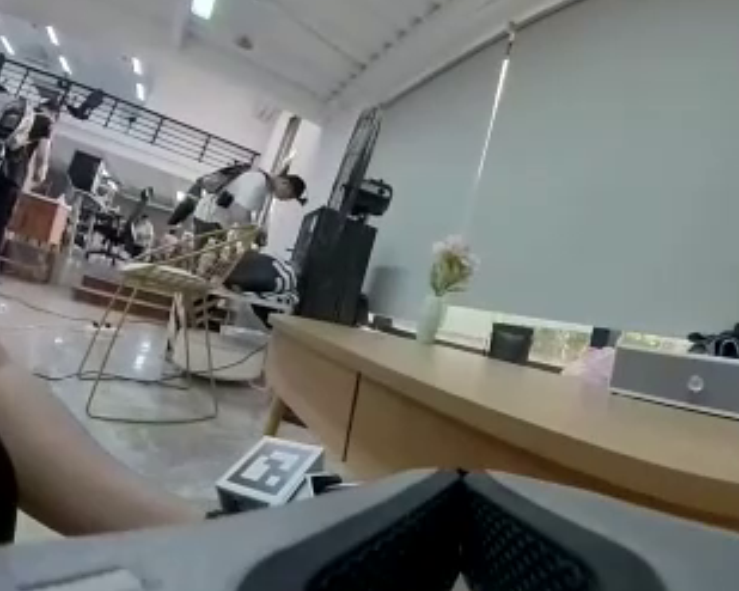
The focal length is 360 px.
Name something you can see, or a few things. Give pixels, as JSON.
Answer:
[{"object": "table", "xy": [618, 431]}]

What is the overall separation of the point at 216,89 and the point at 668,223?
4539 millimetres

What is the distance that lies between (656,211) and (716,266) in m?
0.299

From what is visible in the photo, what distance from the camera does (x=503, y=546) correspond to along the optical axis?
74mm

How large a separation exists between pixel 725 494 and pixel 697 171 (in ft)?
4.269

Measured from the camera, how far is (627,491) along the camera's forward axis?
0.141m

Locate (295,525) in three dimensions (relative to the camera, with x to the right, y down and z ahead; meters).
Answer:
(-0.019, 0.051, 0.076)

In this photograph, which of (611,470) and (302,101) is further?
(302,101)

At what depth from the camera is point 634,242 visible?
1.006 metres

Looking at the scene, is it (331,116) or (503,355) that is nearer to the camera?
(503,355)

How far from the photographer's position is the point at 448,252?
796 millimetres

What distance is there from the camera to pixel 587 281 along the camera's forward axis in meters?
1.136

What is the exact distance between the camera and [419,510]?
83 mm

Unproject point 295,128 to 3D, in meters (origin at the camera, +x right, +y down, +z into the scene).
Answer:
(-0.849, -1.776, 3.789)

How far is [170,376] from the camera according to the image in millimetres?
1526

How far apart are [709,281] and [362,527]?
1215 mm

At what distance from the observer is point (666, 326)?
849mm

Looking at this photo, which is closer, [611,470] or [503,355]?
[611,470]
